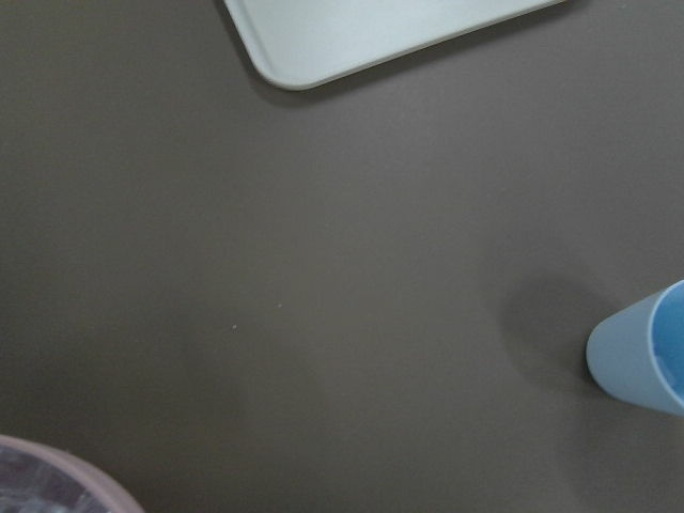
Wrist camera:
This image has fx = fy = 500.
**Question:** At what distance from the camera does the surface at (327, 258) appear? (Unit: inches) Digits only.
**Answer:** 13.6

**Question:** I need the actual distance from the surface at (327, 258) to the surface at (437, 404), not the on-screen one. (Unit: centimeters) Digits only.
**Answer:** 12.1

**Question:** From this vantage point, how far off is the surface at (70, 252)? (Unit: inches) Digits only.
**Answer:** 13.2

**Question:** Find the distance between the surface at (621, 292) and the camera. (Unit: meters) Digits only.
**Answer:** 0.349

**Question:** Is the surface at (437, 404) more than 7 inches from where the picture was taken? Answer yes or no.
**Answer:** yes

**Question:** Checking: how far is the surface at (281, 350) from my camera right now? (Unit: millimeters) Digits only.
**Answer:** 327

